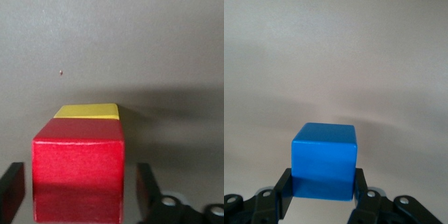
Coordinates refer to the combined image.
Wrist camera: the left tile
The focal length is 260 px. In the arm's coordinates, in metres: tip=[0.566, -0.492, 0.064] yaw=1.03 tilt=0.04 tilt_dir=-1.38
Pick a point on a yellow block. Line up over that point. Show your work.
Yellow block: at (87, 111)
Going straight down, the gripper lands at: (80, 173)
Offset right in the picture ≈ 0.003 m
Offset up in the picture ≈ 0.030 m
Picture right, in the arm's axes = (cos(yaw), sin(yaw)) = (cos(1.03), sin(1.03)) = (0.515, 0.857)
Picture up, in the arm's axes = (-sin(yaw), cos(yaw)) = (-0.857, 0.515)
Move = offset right · picture right + offset up · picture up = 0.003 · (0.515, 0.857) + 0.030 · (-0.857, 0.515) = (-0.024, 0.018) m
New position = tip + move = (0.566, -0.492) + (-0.024, 0.018) = (0.542, -0.474) m
Distance to move = √((-0.024)² + 0.018²) = 0.030 m
Lined up to begin with (within 0.02 m)? 0.030 ≥ 0.02, so no
